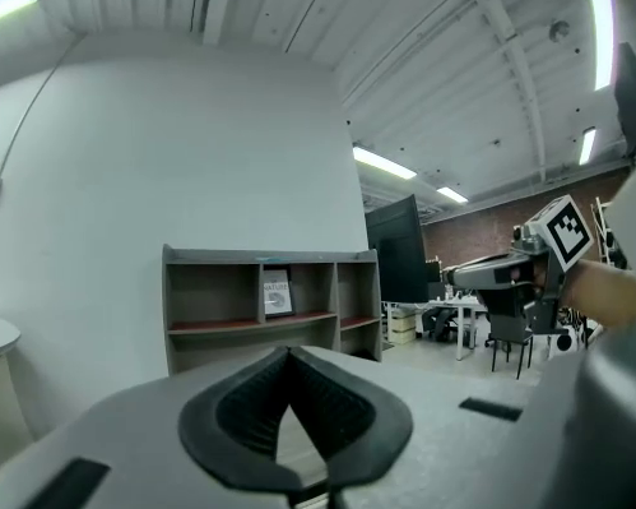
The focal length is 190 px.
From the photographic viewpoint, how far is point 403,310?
10.113 feet

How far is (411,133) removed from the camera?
2244 mm

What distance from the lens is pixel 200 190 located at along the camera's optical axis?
66.0cm

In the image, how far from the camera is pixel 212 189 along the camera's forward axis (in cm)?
68.5

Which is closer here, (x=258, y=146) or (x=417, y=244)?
(x=258, y=146)

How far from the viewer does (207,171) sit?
680 mm

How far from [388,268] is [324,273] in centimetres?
72.4

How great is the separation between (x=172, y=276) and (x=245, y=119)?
32.24 inches

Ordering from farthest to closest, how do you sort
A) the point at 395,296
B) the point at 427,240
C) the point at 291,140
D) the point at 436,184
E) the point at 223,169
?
the point at 427,240 > the point at 436,184 > the point at 395,296 > the point at 291,140 > the point at 223,169

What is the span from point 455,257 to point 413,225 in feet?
14.866

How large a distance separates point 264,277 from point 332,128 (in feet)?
3.362

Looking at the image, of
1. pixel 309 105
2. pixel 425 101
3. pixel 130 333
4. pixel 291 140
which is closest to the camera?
pixel 130 333

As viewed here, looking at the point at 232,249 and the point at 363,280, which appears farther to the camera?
the point at 363,280

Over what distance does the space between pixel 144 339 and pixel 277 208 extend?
2.478ft

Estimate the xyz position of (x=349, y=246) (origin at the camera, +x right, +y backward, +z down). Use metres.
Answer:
(0.168, -1.018, -0.040)

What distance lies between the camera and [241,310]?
679mm

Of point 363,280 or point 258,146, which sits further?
point 363,280

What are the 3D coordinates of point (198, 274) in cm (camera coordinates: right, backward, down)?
(-43.2, -61.1, 7.6)

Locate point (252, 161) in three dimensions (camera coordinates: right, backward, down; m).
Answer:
(-0.287, -0.794, -0.431)

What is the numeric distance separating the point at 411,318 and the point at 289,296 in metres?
3.060

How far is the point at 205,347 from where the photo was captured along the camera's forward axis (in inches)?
23.23

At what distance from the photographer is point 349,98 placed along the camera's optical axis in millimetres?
1679

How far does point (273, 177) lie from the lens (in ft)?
2.749
